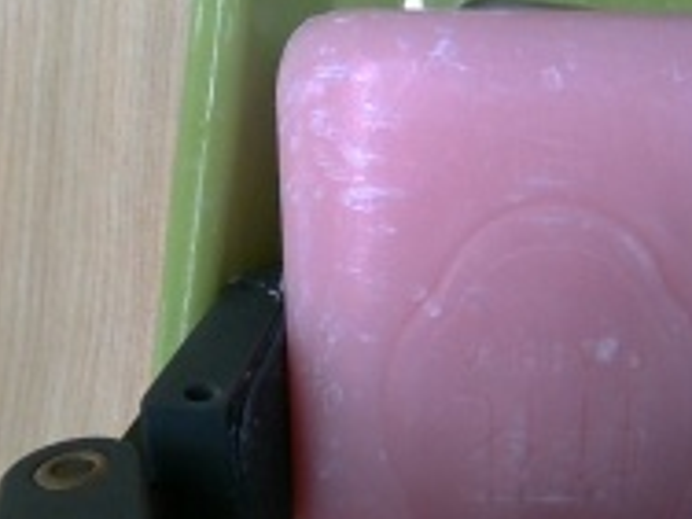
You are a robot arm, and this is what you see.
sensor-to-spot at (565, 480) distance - 65 millimeters
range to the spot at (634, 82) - 61 millimeters
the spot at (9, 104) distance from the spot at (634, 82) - 103 millimeters
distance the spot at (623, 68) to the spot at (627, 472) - 33 millimeters
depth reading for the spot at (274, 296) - 84 millimeters
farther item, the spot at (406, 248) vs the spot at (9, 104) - the spot at (9, 104)
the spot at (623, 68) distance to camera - 62 millimeters
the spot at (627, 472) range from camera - 65 millimeters
